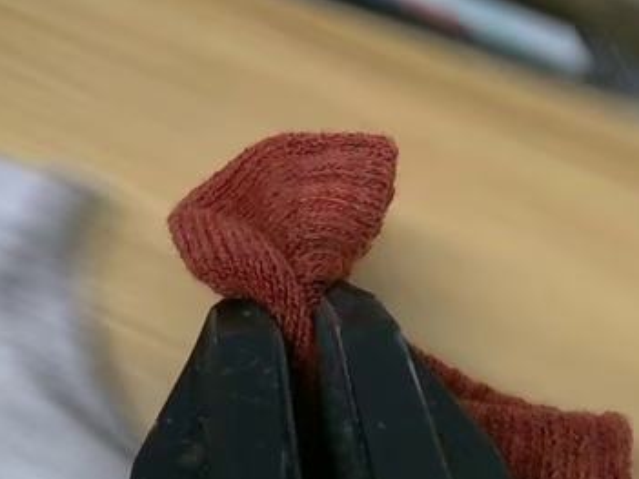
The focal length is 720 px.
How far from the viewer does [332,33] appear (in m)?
0.146

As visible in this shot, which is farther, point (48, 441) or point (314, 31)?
point (314, 31)

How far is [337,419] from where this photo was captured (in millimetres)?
70

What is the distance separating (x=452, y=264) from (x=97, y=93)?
0.246 ft

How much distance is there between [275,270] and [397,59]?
6.9 cm

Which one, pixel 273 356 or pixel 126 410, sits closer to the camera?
pixel 273 356

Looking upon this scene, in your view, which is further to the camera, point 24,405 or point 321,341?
point 24,405

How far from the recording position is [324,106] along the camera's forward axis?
138 millimetres

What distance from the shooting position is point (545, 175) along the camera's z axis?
0.449 feet

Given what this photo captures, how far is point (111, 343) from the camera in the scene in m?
0.115

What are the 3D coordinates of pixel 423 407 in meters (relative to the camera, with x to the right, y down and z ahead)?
(0.010, 0.016, 0.071)

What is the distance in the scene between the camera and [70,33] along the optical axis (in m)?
0.141

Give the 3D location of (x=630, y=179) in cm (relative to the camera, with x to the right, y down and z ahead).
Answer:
(5.7, -1.1, 13.7)

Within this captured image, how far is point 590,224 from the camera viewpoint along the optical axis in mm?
134

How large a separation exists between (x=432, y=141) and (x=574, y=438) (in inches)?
2.39

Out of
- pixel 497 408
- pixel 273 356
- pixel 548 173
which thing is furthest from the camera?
pixel 548 173

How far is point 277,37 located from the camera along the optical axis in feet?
0.473

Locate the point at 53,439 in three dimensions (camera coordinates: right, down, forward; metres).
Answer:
(-0.040, 0.030, 0.102)

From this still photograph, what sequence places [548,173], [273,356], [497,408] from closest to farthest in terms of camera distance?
[273,356] → [497,408] → [548,173]

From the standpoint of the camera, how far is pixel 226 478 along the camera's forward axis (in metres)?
0.061

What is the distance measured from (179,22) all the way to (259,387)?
0.319 feet

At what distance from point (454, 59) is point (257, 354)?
0.091 metres
